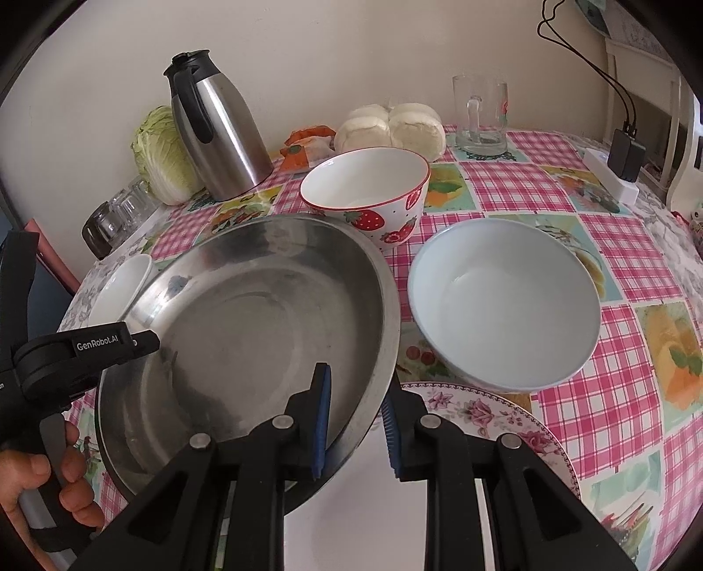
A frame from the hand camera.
the floral plate near (492,417)/the strawberry bowl near (369,193) farther from lens	the strawberry bowl
measured distance the pale blue bowl near (505,303) to the steel thermos jug near (220,132)	17 inches
the steel thermos jug near (220,132) range from camera	12 inches
viewer distance to the pale blue bowl near (505,303)	6 inches
the wide steel bowl near (246,334) observed depth	7 inches
camera depth of point (492,233)	6 inches
point (377,370) distance from lens	4 inches
